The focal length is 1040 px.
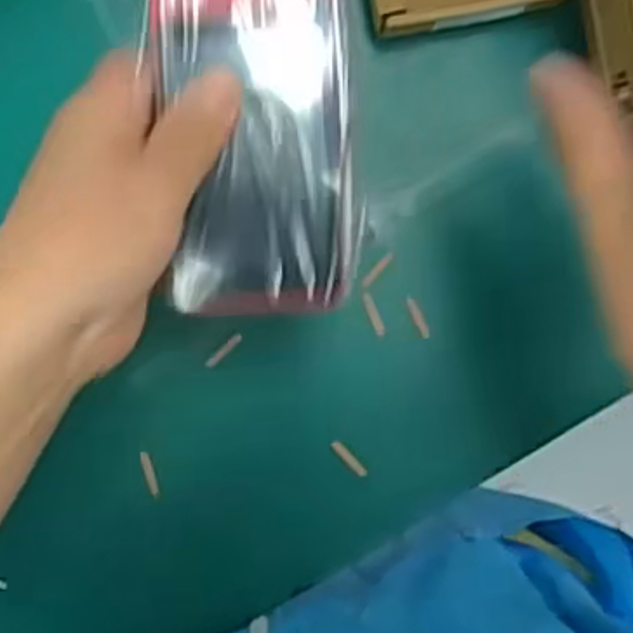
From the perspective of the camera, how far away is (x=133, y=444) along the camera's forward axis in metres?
0.473

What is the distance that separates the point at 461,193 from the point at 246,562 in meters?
0.198

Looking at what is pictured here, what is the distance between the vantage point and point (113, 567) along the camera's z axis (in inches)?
18.46

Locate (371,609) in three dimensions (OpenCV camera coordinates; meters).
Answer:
(0.022, 0.117, 0.409)

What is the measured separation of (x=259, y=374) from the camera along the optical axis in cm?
48.2

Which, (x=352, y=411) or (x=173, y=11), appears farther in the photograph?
(x=352, y=411)

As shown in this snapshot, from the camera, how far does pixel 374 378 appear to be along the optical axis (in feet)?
1.610

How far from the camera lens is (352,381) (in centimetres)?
48.9

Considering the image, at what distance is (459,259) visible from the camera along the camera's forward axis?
49.3 cm

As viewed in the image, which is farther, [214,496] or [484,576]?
[214,496]

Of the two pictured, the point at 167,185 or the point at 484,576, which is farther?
the point at 484,576

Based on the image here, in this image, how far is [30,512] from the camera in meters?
0.465

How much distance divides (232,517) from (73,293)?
212 millimetres

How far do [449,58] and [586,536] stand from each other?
22.8cm

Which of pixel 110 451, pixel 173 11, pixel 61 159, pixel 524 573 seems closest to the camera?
pixel 61 159

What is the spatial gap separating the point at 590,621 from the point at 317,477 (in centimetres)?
16.2

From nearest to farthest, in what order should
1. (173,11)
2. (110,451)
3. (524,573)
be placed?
(173,11), (524,573), (110,451)

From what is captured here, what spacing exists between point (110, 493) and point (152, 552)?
0.110ft

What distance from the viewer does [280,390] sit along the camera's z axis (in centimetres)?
48.4

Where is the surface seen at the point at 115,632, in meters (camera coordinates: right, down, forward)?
(-0.092, 0.145, 0.464)

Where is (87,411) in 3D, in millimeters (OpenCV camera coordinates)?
(-105, 44, 471)

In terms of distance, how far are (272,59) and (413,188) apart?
153mm

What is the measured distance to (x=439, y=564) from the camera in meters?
0.449
